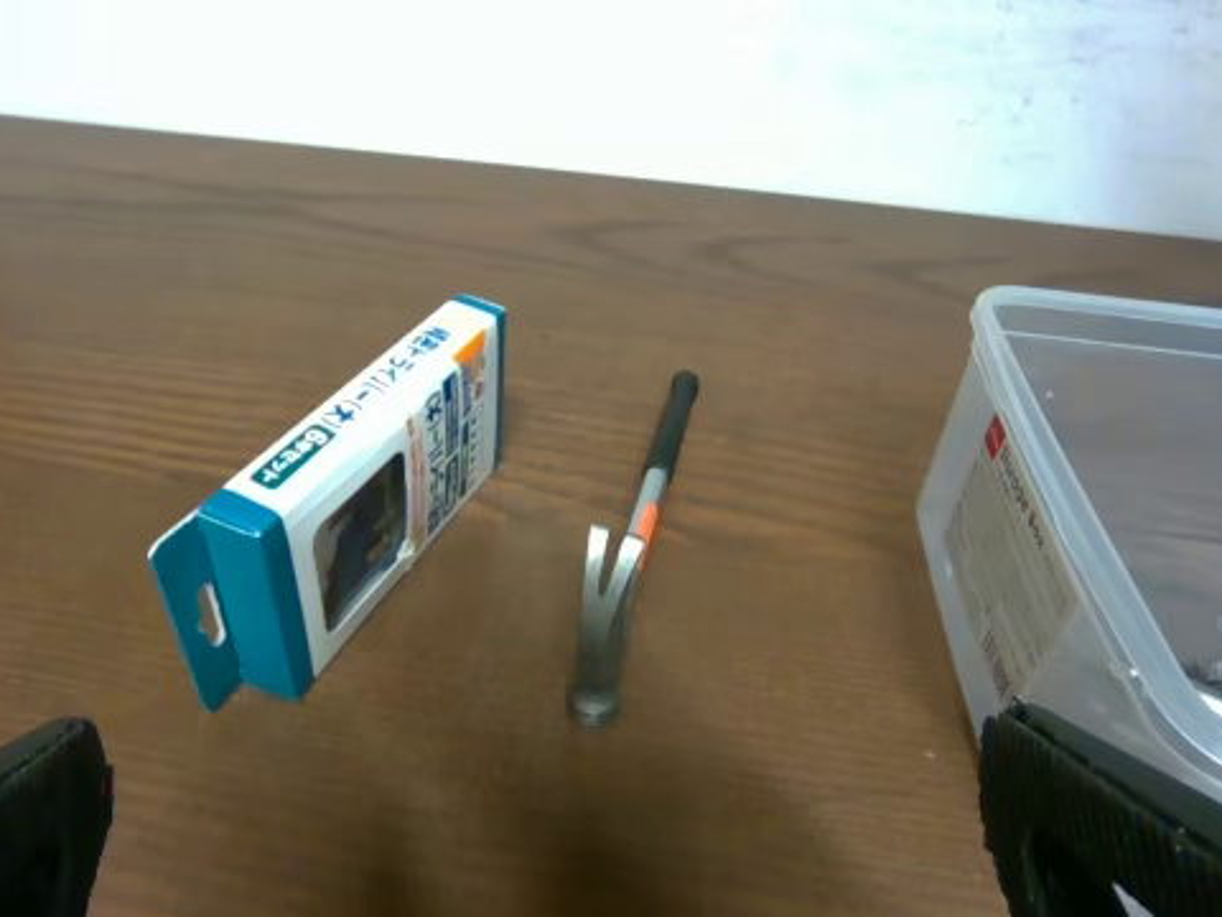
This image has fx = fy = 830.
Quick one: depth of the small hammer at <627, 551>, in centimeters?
Somewhere near 23.9 cm.
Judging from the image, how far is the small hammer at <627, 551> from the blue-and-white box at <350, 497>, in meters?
My estimate is 0.083 m.
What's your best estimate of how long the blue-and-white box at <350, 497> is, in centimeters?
Best guess, 14.4 cm.
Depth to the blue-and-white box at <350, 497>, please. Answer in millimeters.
Close to 244 mm.
